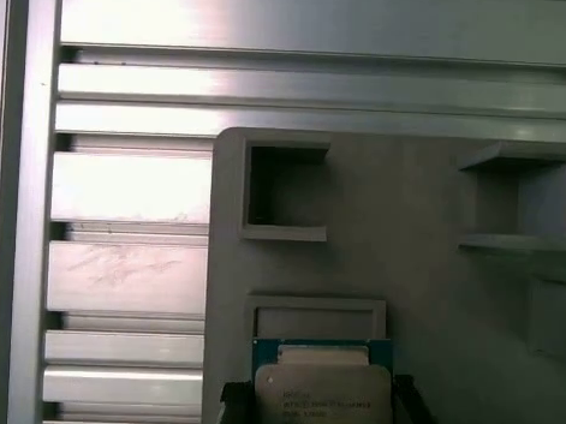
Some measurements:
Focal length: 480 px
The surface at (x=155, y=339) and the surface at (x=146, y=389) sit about 23 mm from each other.
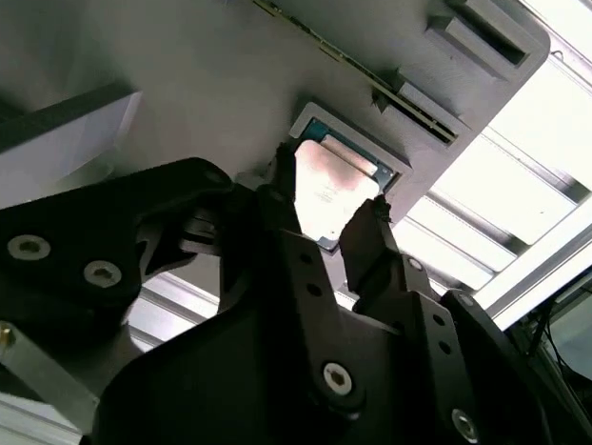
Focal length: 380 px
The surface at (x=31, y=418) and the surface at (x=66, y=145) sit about 327 mm from each other.
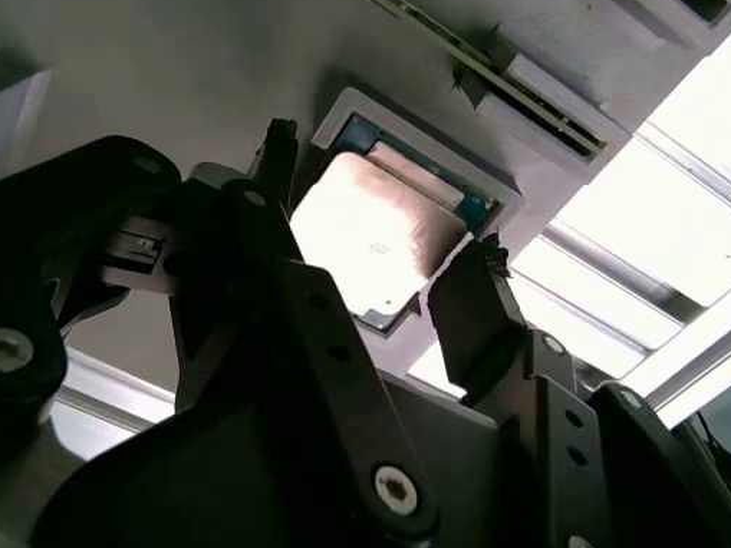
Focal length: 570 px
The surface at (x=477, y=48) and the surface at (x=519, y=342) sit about 75 mm from each other.
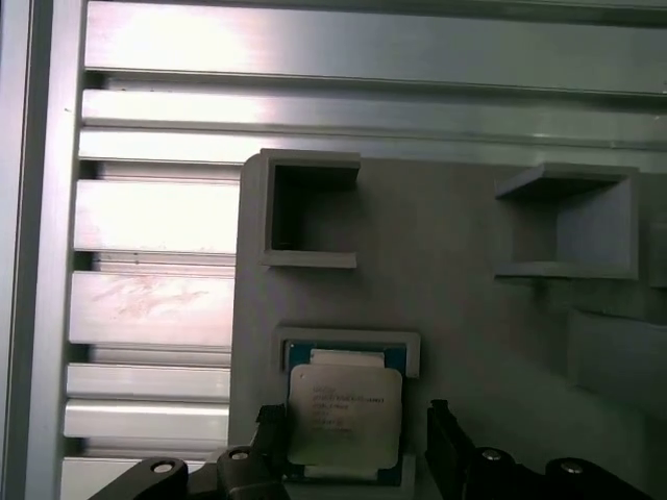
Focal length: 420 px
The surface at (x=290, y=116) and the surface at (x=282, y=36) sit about 36 mm from each other.
